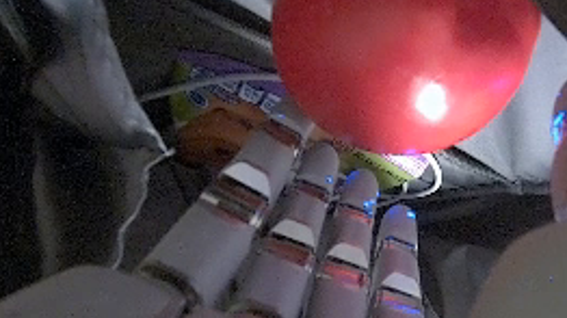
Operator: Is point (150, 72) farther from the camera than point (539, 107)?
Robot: Yes
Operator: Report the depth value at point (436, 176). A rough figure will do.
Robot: 28cm
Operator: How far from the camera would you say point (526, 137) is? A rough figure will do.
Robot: 22cm
